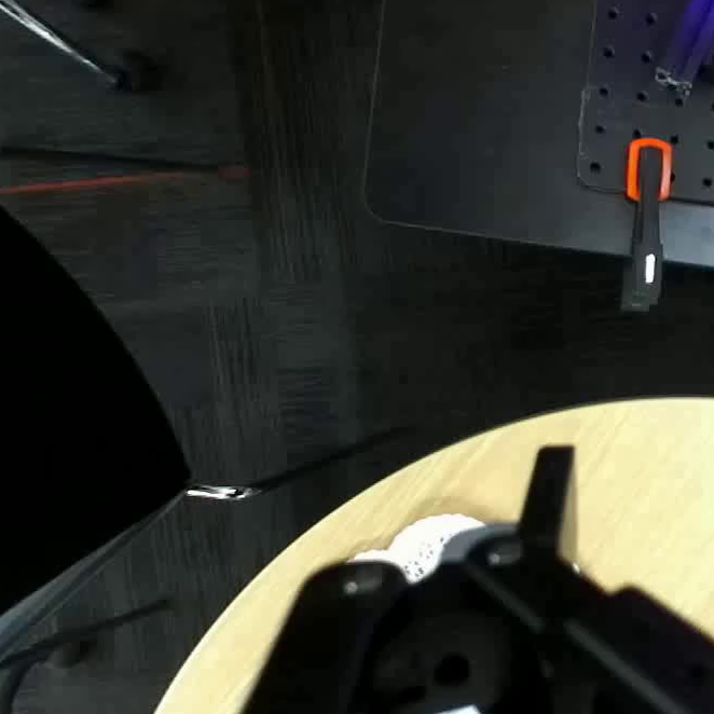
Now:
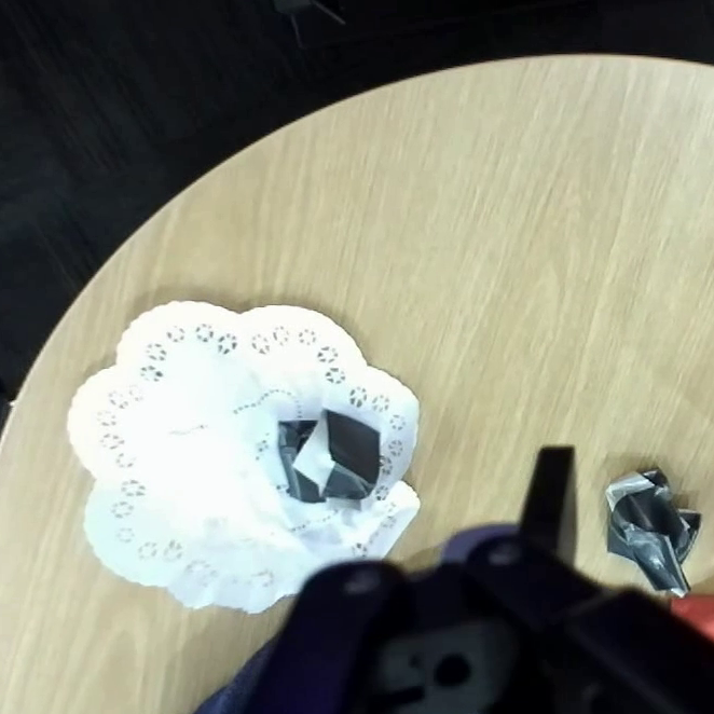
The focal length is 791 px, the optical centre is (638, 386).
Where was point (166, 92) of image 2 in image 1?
[377, 234]
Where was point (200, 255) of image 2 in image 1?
[494, 480]
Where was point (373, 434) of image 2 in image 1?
hidden
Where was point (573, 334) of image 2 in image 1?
out of view
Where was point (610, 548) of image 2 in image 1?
out of view
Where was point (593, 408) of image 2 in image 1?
out of view
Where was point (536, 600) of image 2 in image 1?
on the gripper
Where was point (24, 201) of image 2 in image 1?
[214, 281]
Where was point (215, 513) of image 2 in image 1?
hidden
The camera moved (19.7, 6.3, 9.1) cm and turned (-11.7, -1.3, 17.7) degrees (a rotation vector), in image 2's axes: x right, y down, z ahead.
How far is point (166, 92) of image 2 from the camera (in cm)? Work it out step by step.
Same point in image 1: (377, 234)
Lens distortion: small
With the camera's turn undone = (377, 234) rotated by (11.7, 1.3, -17.7) degrees = (323, 152)
Parallax in x = 323 - 166 = 157 px
Pixels from centre = 323 - 638 = -315 px
Depth = (focal length * move right - pixels from centre * move ahead) / parallax = (791 * 19.7 - (-315) * 9.1) / 157 = (15582.7 - (-2866.5)) / 157 = 18449.2 / 157 = 117.5 cm
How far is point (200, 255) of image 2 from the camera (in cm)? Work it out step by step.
Same point in image 1: (494, 480)
Lens distortion: small
With the camera's turn undone = (494, 480) rotated by (11.7, 1.3, -17.7) degrees = (524, 357)
Parallax in x = 524 - 200 = 324 px
Pixels from centre = 524 - 638 = -114 px
Depth = (focal length * move right - pixels from centre * move ahead) / parallax = (791 * 19.7 - (-114) * 9.1) / 324 = (15582.7 - (-1037.4)) / 324 = 16620.1 / 324 = 51.3 cm
